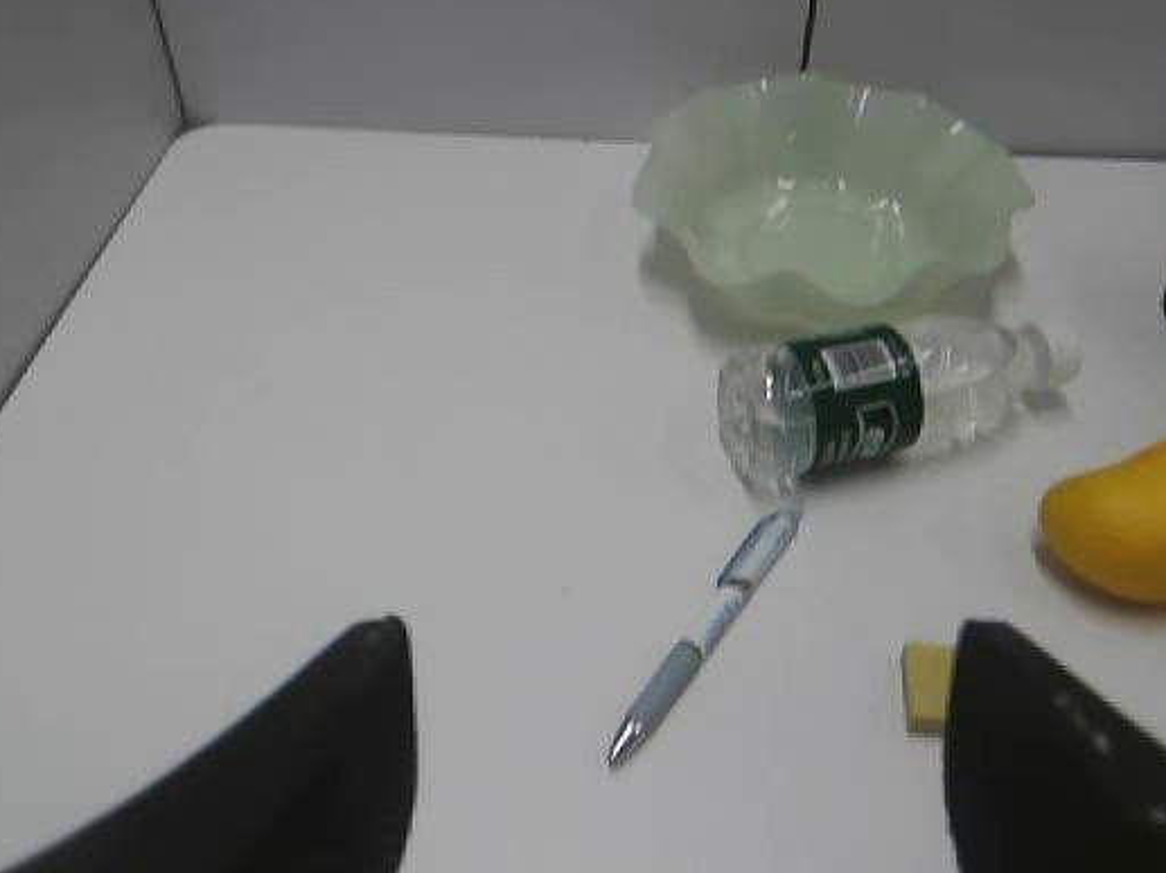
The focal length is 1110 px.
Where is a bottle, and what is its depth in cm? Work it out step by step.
Position in the image: (930, 384)
Opposite edges: (719, 433), (1074, 345)
Span in pixels = sqrt((1074 - 719)^2 + (433 - 345)^2) = 366 px
Actual span: about 17.5 cm
Depth = focal length * actual span / span in pixels = 1110 * 17.5 / 366 = 53.1 cm
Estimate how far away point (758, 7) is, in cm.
65.8
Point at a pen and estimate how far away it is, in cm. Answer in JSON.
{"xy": [770, 538], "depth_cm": 48.0}
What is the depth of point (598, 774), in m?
0.403
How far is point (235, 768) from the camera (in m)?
0.087
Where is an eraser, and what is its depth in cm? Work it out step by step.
Position in the image: (925, 662)
Opposite edges: (928, 646), (928, 734)
Span in pixels = 734 - 646 = 88 px
Actual span: about 3.4 cm
Depth = focal length * actual span / span in pixels = 1110 * 3.4 / 88 = 42.9 cm
